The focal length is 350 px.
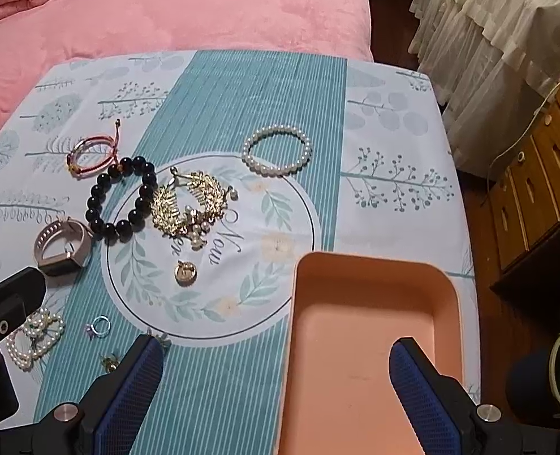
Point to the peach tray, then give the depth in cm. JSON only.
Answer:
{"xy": [373, 317], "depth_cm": 27.6}

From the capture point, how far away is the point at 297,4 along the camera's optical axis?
88.2 centimetres

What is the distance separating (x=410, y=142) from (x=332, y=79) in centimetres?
14.8

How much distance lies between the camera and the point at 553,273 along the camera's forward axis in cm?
82.8

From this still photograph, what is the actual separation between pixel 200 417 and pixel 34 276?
17.1cm

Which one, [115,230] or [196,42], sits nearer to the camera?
[115,230]

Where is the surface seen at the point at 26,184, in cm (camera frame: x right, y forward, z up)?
(-31.7, 35.0, 6.1)

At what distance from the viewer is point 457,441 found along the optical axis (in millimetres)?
65

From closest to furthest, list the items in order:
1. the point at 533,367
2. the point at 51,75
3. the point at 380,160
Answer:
1. the point at 380,160
2. the point at 51,75
3. the point at 533,367

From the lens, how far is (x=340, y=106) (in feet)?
1.381

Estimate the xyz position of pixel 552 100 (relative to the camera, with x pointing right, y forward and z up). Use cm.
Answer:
(81.4, 75.2, 40.0)

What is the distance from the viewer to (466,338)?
26.8 centimetres

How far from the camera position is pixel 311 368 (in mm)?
254

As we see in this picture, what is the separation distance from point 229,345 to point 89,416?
0.199m

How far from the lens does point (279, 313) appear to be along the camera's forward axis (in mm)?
279

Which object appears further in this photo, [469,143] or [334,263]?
[469,143]

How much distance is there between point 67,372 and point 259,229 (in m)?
0.221

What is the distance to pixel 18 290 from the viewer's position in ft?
0.365
